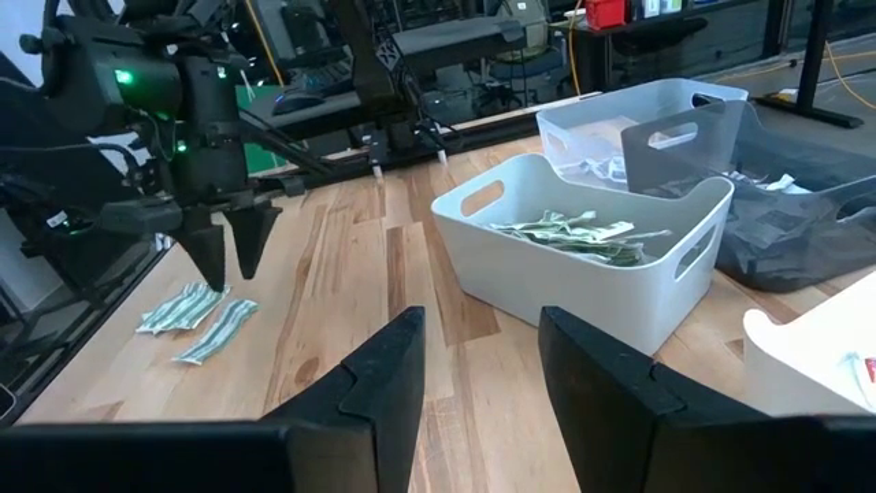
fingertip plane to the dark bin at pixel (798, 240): 20.1cm.
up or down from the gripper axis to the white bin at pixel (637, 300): Down.
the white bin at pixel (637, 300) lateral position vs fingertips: 10.2cm right.
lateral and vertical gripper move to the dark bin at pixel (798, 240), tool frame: 24.1cm right; 5.0cm down.
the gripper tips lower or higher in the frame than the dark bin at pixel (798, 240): Lower.
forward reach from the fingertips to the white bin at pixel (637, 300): 13.8cm.
